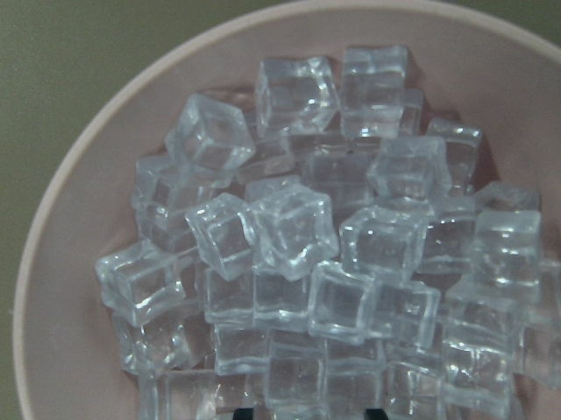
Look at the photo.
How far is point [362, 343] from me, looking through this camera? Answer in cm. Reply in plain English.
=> From the lens, point [362, 343] is about 15.2 centimetres away.
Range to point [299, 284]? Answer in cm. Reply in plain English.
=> Relative to the camera, point [299, 284] sits at a depth of 14.3 centimetres.
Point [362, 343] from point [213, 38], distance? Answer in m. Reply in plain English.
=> The distance of point [362, 343] from point [213, 38] is about 0.115 metres.
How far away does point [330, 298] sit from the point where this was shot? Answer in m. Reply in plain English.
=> From the viewpoint of this photo, point [330, 298] is 0.142 metres away.
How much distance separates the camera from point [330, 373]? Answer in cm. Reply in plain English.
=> The camera sees point [330, 373] at a depth of 15.7 centimetres.
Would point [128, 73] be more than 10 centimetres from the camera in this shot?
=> yes
